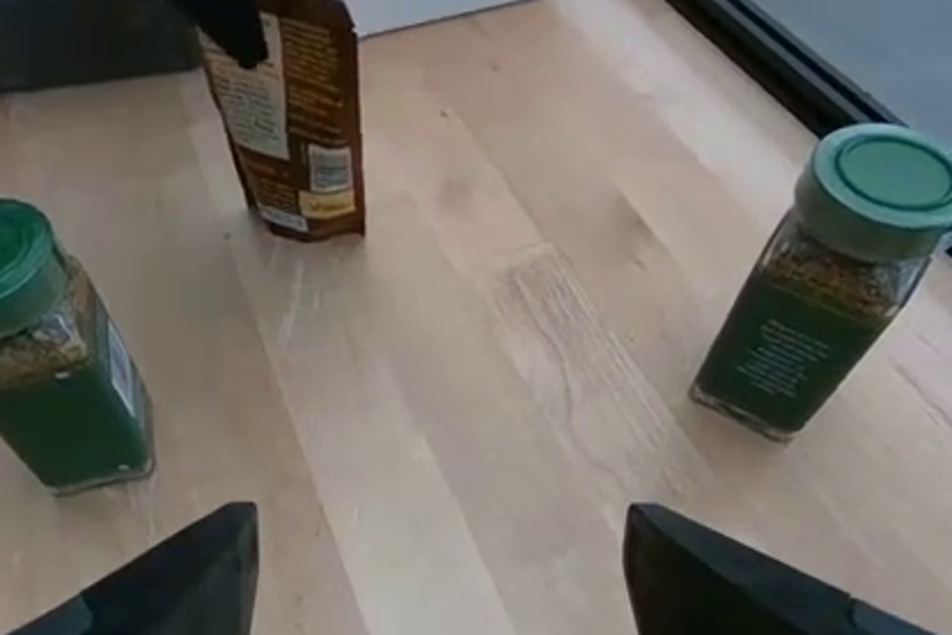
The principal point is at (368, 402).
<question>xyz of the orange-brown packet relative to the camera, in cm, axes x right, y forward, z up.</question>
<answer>(-3.3, 29.6, 12.0)</answer>
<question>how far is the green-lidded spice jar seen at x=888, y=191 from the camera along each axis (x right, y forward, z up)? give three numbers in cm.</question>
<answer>(14.3, 20.3, 5.8)</answer>
